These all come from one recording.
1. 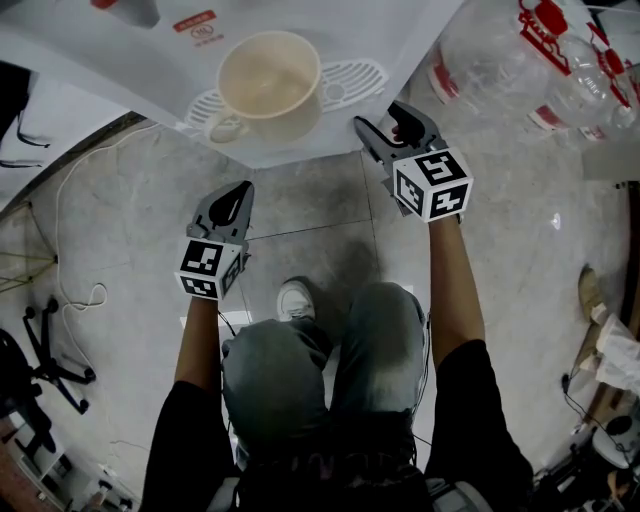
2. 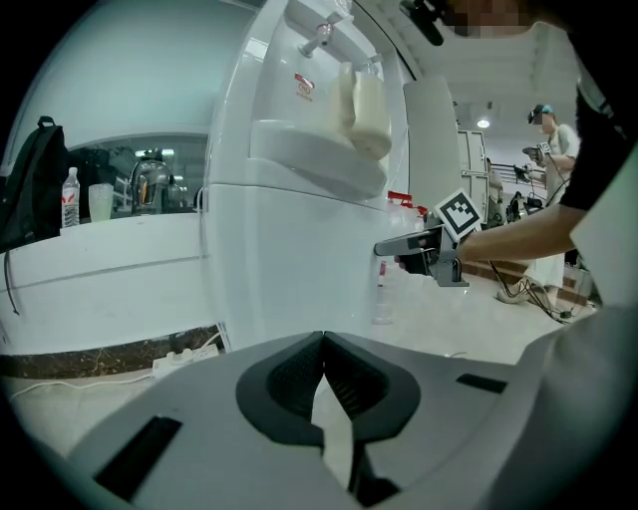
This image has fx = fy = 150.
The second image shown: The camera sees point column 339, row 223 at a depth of 189 millimeters.
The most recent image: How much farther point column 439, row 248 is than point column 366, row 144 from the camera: 84 millimeters.
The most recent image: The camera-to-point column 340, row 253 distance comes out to 203 millimeters.
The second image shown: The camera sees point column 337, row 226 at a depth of 188 millimeters.
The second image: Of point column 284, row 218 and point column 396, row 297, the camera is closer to point column 284, row 218.
